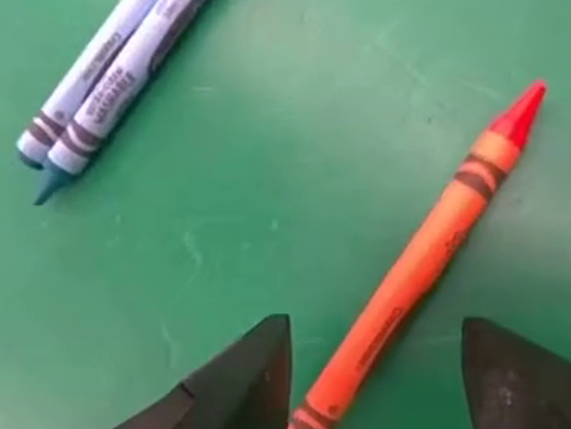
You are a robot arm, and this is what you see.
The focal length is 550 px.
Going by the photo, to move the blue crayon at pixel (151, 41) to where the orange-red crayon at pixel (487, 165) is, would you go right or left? Right.
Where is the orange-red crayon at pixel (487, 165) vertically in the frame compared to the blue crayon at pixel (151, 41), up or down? Down.
